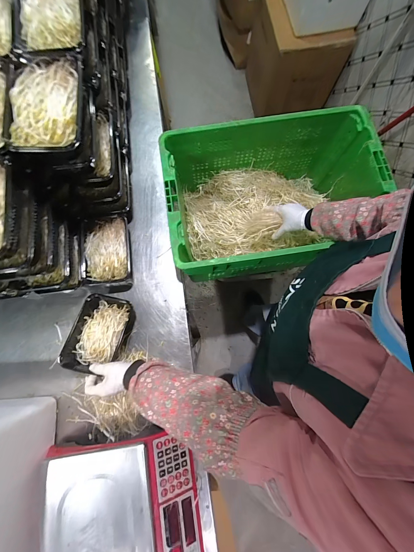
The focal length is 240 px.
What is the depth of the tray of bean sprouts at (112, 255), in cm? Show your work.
Opposite edges: (104, 218), (108, 292)
Real size ≈ 20.4 cm
Apparent size = √((108 − 104)² + (292 − 218)²) = 74 px
Distance = focal length × real size / apparent size = 240 × 20.4 / 74 = 66.2 cm
